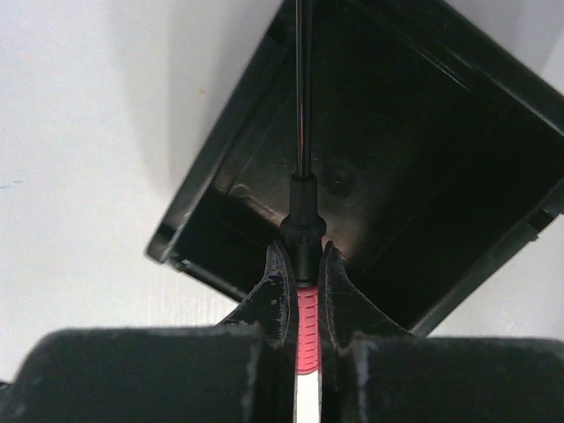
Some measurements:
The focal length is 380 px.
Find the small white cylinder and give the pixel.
I can't answer that: there isn't a small white cylinder in the photo.

The spot at pixel (324, 228) to the thin dark shaft at (303, 88), how far?
2 inches

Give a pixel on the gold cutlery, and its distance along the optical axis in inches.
I don't see the gold cutlery anywhere in the frame.

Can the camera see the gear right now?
No

